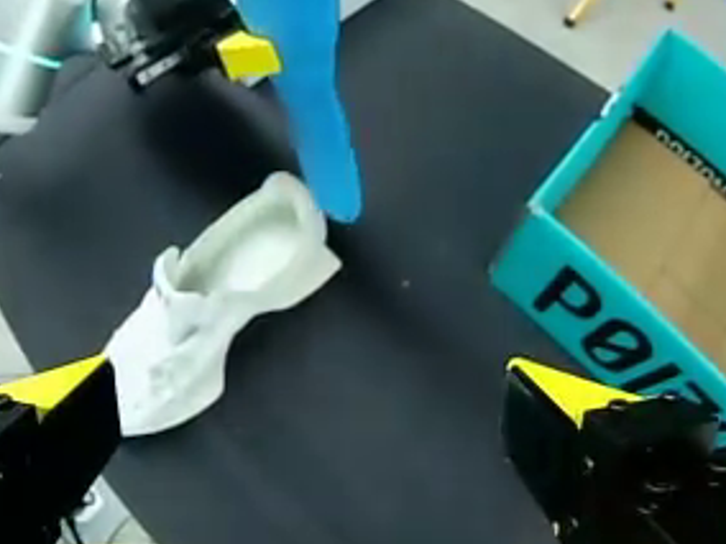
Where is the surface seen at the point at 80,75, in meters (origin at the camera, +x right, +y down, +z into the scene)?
(-0.392, -0.264, 0.642)

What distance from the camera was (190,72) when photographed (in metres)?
0.38

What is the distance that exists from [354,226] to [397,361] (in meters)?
0.15

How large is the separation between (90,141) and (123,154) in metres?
0.06

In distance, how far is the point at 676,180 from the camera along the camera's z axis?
55.4cm

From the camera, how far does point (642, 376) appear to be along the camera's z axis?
419 mm

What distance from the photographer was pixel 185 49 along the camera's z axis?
0.36 meters

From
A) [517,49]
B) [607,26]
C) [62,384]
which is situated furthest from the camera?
[607,26]

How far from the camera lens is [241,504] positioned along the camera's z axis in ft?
1.52

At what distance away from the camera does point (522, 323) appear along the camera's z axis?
1.691ft

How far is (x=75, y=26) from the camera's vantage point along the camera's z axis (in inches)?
15.50

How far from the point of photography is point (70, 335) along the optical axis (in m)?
0.52

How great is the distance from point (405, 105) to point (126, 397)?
16.98 inches

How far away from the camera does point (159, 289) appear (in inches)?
14.62

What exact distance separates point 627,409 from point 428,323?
1.418 ft

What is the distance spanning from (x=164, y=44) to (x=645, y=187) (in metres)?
0.52

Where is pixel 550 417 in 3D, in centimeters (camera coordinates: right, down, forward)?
(3.6, 2.9, 9.8)

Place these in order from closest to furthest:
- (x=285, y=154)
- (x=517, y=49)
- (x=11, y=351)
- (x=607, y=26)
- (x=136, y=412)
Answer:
(x=136, y=412) → (x=285, y=154) → (x=517, y=49) → (x=11, y=351) → (x=607, y=26)

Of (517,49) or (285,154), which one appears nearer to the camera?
(285,154)

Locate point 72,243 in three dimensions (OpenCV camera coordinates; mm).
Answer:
(-328, -23, 554)

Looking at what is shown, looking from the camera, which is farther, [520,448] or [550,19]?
[550,19]

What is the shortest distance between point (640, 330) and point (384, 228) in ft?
0.91

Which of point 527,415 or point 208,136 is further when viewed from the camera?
point 208,136
